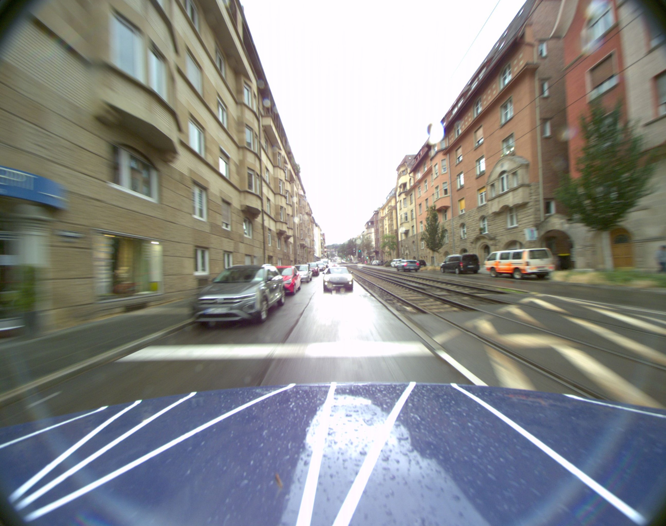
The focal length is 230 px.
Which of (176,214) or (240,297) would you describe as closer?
(240,297)

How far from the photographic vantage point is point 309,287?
51.3ft

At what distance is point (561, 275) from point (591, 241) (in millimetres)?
5082

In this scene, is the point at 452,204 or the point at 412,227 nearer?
the point at 452,204

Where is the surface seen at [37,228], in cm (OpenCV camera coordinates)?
(-642, -81, 505)

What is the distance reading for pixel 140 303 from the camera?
7861 mm

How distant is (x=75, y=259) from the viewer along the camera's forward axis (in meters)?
5.96

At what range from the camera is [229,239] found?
48.0ft

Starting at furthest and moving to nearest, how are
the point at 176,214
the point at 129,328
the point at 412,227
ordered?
1. the point at 412,227
2. the point at 176,214
3. the point at 129,328

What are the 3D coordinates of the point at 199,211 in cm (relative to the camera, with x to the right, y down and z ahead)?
(-668, -266, 1155)

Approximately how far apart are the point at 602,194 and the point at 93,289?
19604 millimetres

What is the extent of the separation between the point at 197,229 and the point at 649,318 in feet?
50.3

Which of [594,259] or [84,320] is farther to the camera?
[594,259]

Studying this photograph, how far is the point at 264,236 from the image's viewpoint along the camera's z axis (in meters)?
21.9

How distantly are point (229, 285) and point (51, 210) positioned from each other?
4.23 metres

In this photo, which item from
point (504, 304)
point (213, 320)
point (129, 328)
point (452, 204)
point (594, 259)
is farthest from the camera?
point (452, 204)

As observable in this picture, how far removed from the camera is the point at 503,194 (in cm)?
2158

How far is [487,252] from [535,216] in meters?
7.55

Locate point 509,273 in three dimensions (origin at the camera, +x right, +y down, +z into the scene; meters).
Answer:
(12.58, 0.60, 16.78)

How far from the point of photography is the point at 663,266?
10898mm

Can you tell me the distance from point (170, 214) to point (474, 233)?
29.1 meters

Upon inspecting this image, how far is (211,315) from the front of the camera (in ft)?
17.5

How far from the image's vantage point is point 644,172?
10.6 meters
